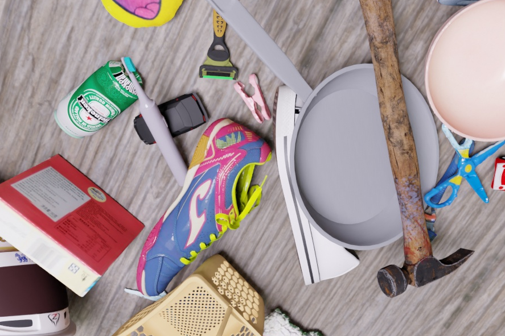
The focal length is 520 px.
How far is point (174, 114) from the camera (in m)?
0.603
